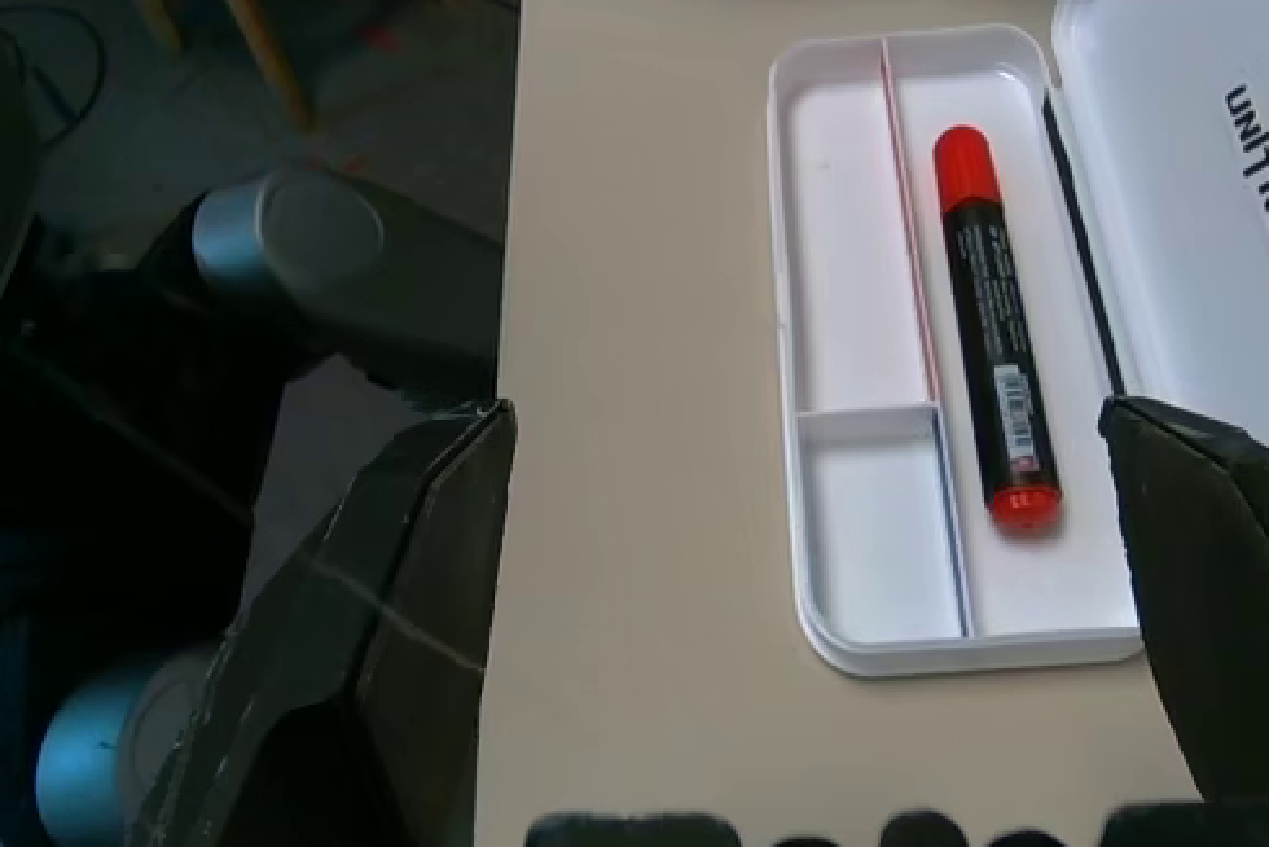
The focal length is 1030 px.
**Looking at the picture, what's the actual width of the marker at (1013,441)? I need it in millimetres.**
approx. 16 millimeters

